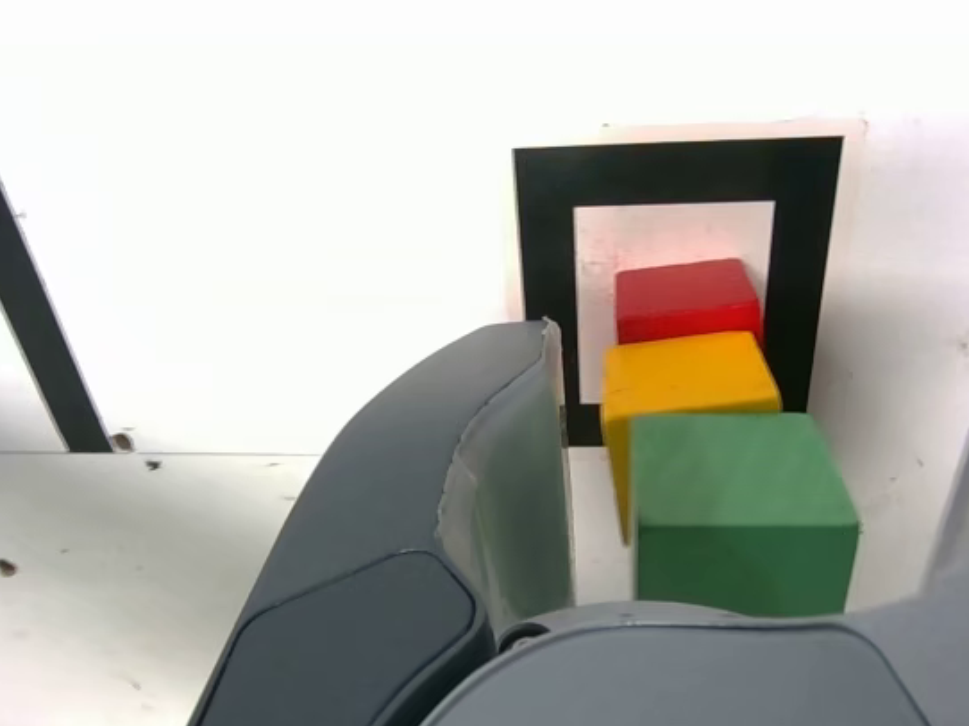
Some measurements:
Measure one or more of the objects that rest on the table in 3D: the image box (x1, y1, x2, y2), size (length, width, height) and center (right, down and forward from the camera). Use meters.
- red block: [615, 259, 762, 343], [0.039, 0.013, 0.038], [0.059, -0.021, 0.204] m

